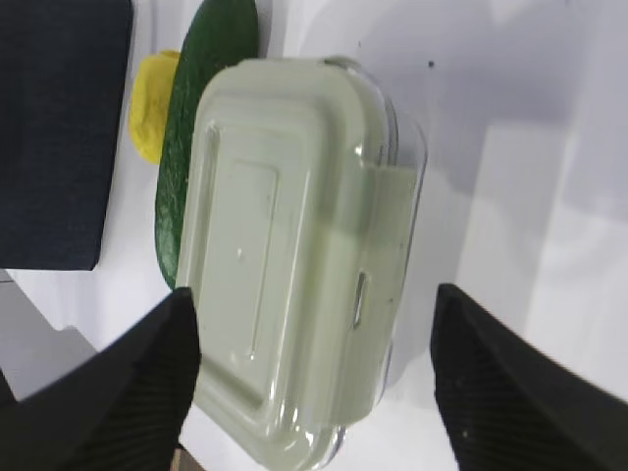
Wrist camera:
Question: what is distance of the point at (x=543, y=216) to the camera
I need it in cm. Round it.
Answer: 16 cm.

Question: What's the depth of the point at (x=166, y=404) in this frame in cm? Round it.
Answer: 10 cm.

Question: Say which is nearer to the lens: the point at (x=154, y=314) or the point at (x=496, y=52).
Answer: The point at (x=154, y=314).

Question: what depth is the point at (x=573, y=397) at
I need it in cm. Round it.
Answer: 7 cm.

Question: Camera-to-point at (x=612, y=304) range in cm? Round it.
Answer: 14 cm.

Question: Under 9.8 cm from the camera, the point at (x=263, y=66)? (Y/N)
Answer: N.

